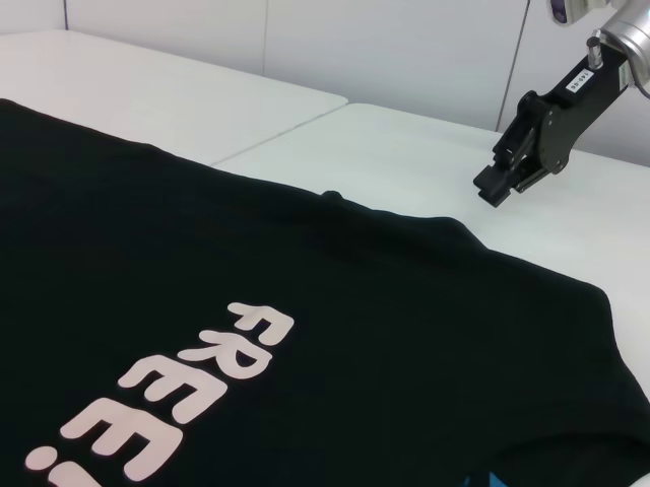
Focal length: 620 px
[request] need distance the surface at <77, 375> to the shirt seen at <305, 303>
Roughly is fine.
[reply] roughly 6 in
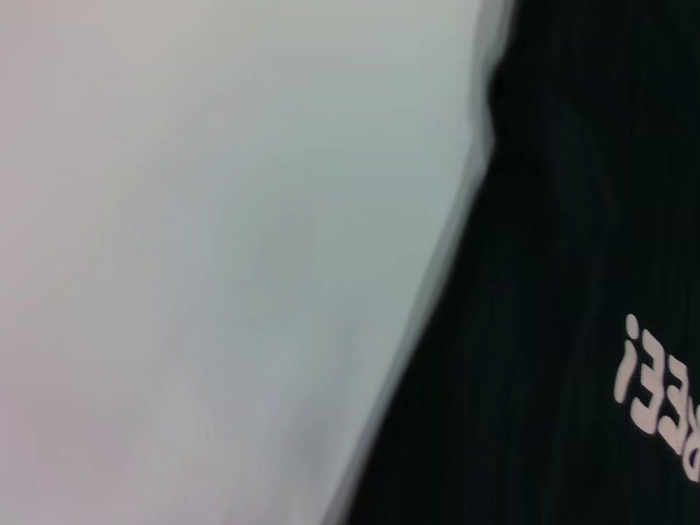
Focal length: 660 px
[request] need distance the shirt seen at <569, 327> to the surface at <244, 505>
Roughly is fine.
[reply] roughly 7 in
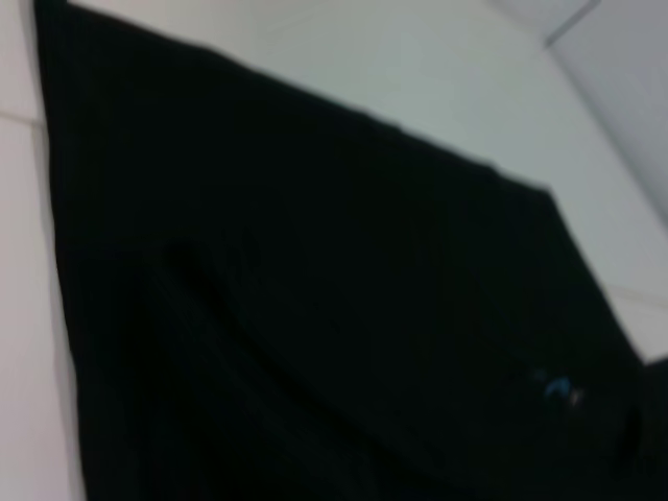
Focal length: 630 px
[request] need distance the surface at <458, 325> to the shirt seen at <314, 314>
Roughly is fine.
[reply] roughly 5 in
